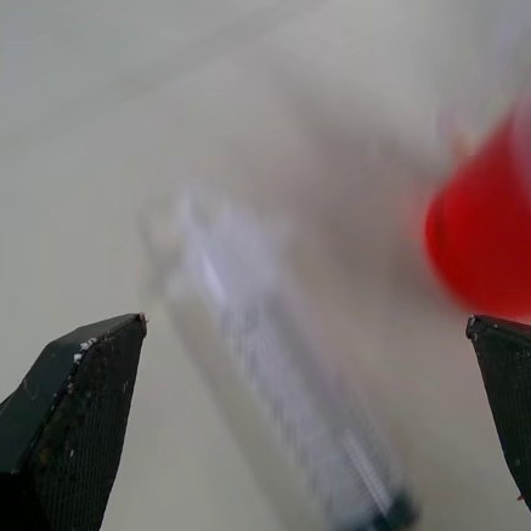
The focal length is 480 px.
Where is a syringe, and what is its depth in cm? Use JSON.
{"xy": [329, 436], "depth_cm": 16.6}
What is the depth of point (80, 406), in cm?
6.9
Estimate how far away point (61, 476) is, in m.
0.063
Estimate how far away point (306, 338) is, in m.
0.176
